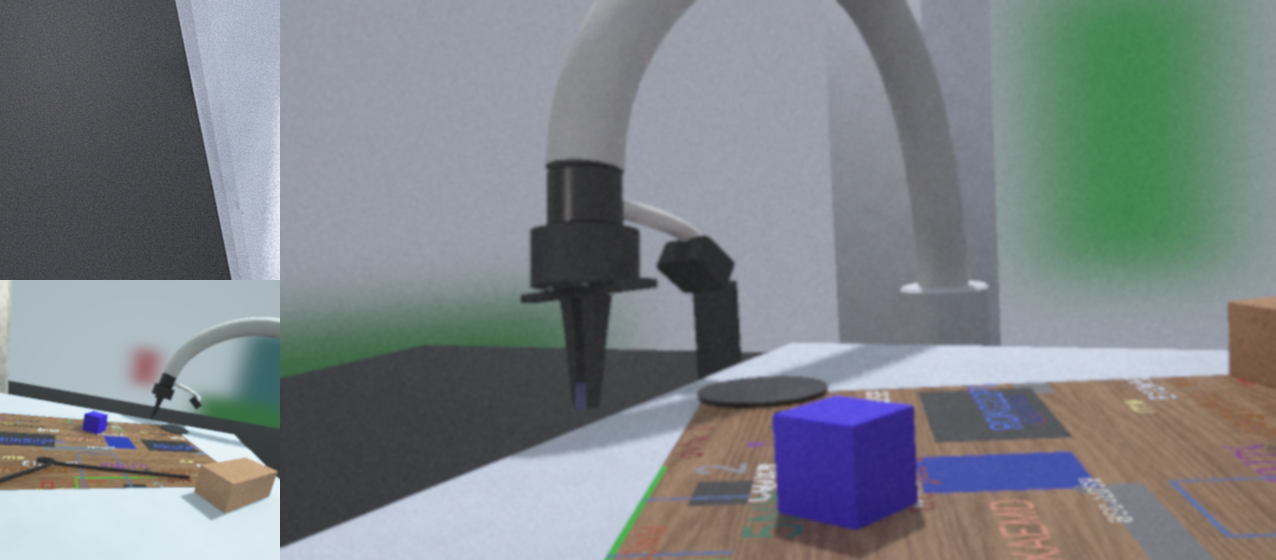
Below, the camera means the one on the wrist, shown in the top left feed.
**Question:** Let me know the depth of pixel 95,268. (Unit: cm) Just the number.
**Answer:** 132.5

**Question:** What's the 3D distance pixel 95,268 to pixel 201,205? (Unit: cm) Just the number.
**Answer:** 30.2

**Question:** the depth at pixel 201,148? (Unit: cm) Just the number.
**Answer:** 112.5

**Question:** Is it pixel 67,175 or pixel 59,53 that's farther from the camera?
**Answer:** pixel 67,175

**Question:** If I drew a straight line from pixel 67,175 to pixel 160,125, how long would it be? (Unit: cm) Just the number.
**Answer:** 21.3

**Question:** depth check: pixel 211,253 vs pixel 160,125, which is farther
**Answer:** pixel 211,253

